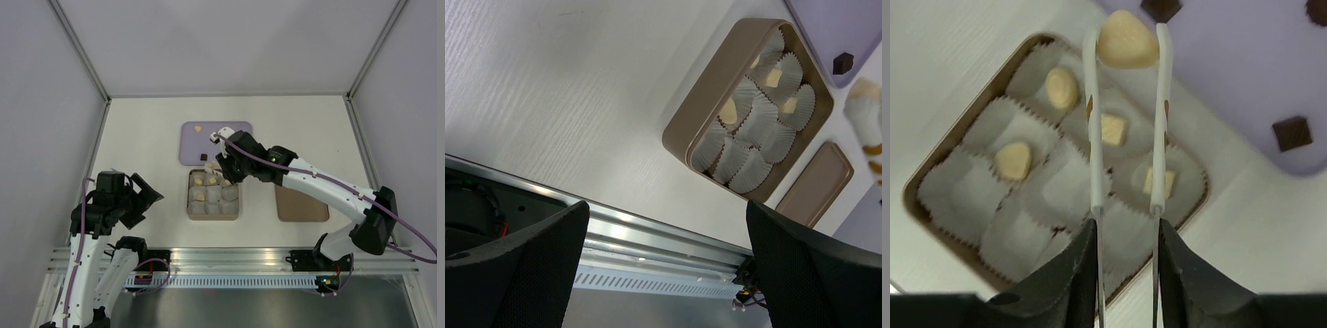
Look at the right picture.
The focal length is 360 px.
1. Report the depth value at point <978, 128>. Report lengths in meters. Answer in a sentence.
From where the picture was taken, point <978, 128> is about 0.318m away.
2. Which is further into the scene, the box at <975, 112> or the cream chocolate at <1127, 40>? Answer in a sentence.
From the camera's viewpoint, the farther of the box at <975, 112> and the cream chocolate at <1127, 40> is the box.
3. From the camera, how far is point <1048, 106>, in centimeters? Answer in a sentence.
The depth of point <1048, 106> is 32.1cm.
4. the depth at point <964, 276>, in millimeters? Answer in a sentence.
The depth of point <964, 276> is 351mm.
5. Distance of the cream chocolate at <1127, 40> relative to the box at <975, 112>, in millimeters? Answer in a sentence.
The box at <975, 112> and the cream chocolate at <1127, 40> are 173mm apart.
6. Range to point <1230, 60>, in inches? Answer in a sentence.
The distance between the lens and point <1230, 60> is 12.4in.
